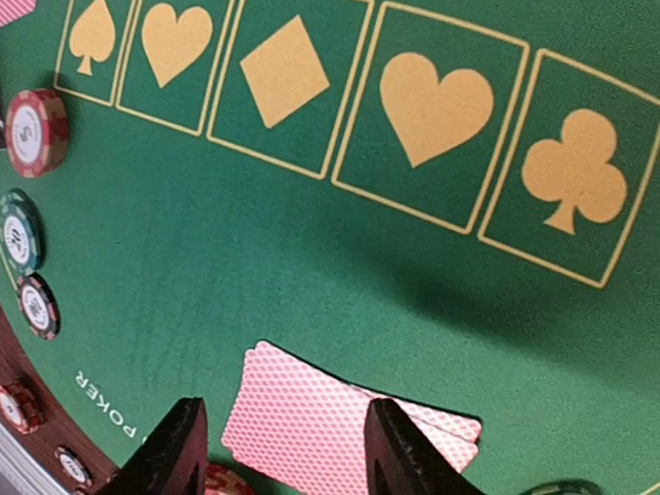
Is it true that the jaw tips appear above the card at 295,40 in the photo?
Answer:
No.
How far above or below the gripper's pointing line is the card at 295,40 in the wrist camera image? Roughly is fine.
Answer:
Go 84 millimetres up.
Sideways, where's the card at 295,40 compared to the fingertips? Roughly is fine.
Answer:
About 3 millimetres right.
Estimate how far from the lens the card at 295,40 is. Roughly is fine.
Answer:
Maybe 117 millimetres.
